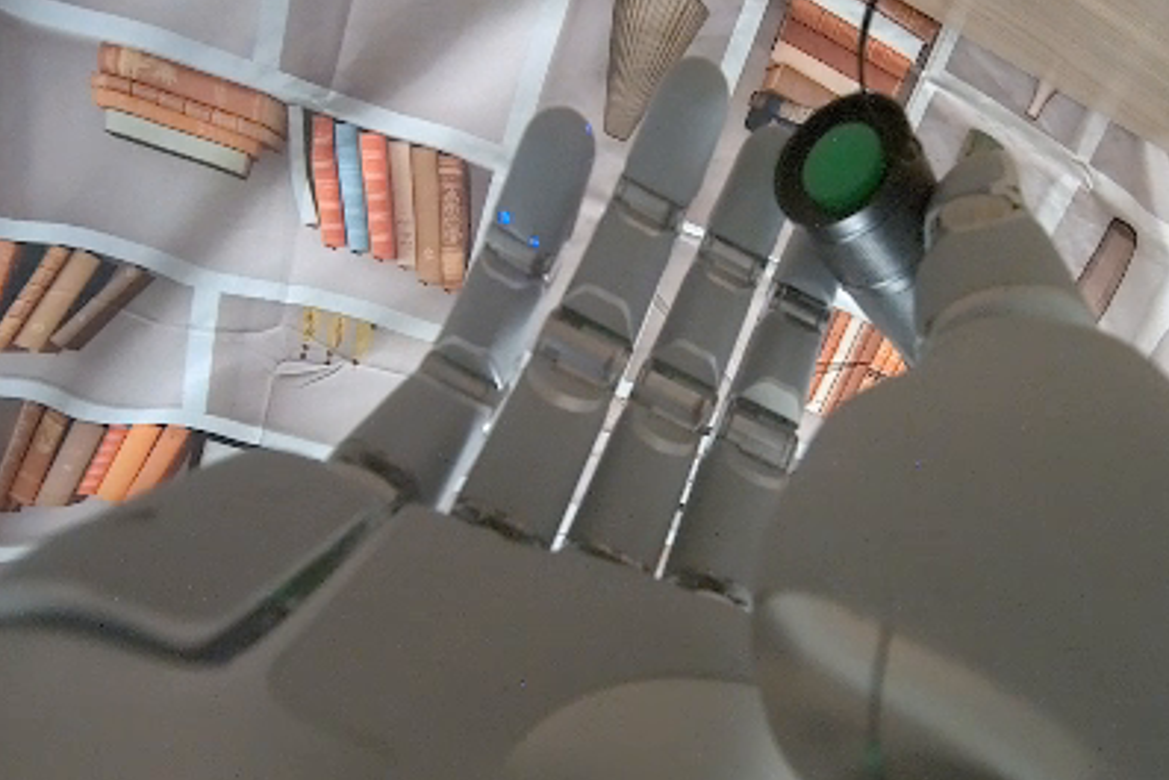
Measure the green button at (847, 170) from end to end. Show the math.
True span ≈ 1.4 cm
Edge pixels: (818, 141), (870, 193)
Apparent span = √((870 - 818)² + (193 - 141)²) = 74 px
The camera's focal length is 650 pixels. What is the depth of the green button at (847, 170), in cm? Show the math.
Depth = focal length · true span / apparent span = 650 · 1.4 / 74 = 12.3 cm
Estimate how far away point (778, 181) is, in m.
0.13
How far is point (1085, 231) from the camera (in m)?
0.68
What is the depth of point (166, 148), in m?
0.51
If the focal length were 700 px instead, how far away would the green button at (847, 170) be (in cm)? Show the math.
Depth = focal length · true span / apparent span = 700 · 1.4 / 74 = 13.2 cm
